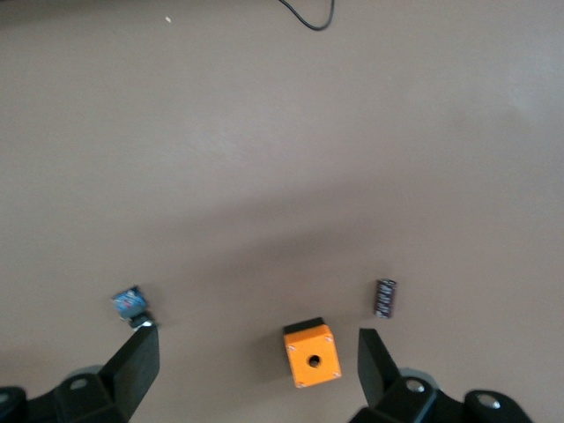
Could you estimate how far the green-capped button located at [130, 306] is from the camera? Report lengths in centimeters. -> 52.3 cm.
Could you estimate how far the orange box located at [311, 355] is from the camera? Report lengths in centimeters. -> 53.1 cm.
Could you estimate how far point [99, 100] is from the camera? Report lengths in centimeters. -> 50.5 cm.
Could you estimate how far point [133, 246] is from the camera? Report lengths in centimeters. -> 53.9 cm.
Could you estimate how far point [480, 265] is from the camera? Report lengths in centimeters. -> 61.2 cm.
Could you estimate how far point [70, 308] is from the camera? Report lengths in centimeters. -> 54.1 cm.
